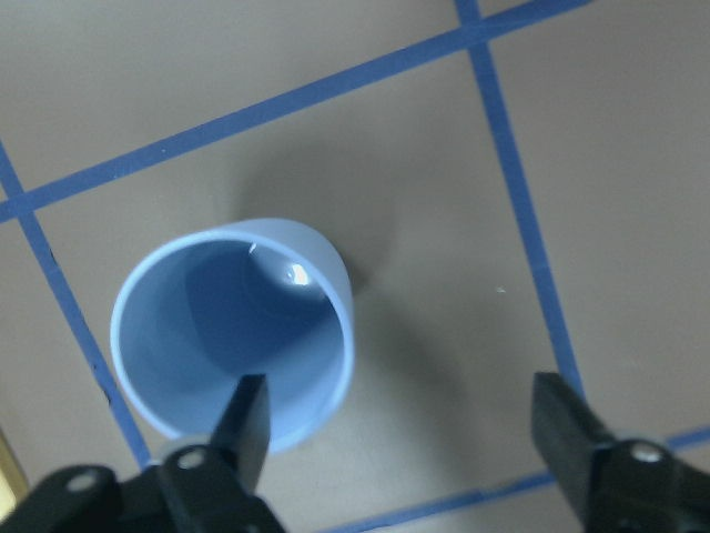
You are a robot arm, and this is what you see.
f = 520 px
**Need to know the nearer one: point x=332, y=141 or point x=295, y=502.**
point x=332, y=141

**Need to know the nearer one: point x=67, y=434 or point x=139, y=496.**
point x=139, y=496

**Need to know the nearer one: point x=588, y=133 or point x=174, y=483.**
point x=174, y=483

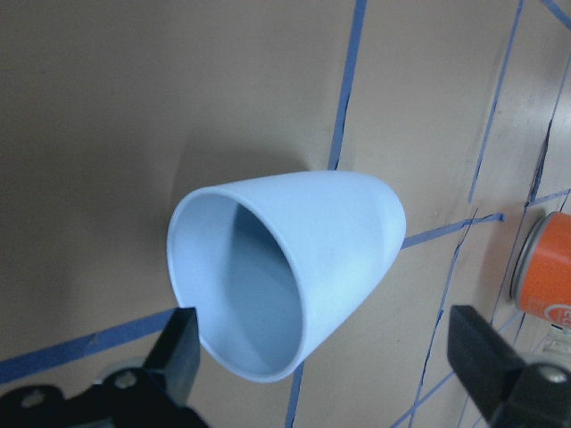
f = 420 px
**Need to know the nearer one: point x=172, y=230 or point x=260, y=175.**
point x=172, y=230

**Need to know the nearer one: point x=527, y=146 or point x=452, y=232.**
point x=452, y=232

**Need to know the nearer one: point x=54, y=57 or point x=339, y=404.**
point x=54, y=57

